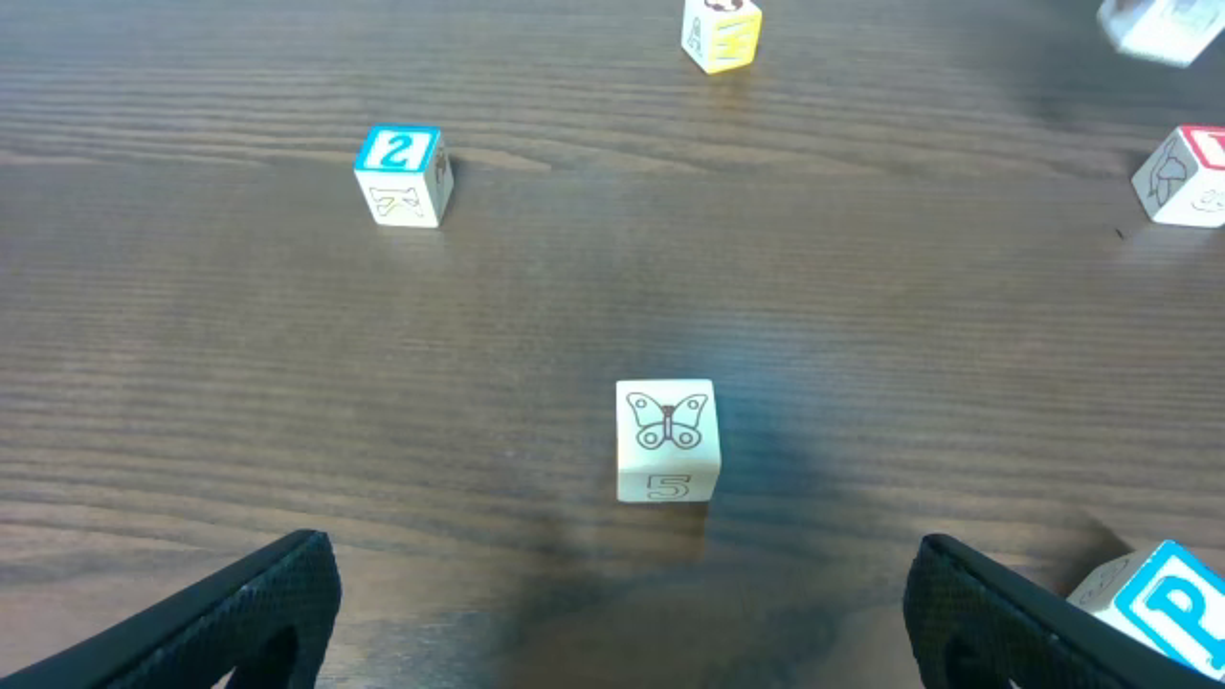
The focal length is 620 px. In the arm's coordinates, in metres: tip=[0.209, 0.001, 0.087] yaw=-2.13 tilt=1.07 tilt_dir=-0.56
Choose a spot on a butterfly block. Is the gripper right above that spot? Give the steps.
Butterfly block: at (670, 456)
Where the gripper would land: (610, 665)
Error right in the image ≈ 0.016 m
Error up in the image ≈ 0.050 m
Image right, in the arm's axes = (cos(yaw), sin(yaw)) = (cos(-2.13), sin(-2.13)) = (-0.531, -0.848)
Image up, in the arm's axes = (-sin(yaw), cos(yaw)) = (0.848, -0.531)
Move = error right * image right + error up * image up = 0.016 * (-0.531, -0.848) + 0.050 * (0.848, -0.531) = (0.034, -0.040) m
New position = tip + move = (0.209, 0.001) + (0.034, -0.040) = (0.243, -0.039) m
Length of the move = sqrt(0.034^2 + (-0.040)^2) = 0.052 m
Lined up (within 0.02 m)? 0.052 >= 0.02, so no
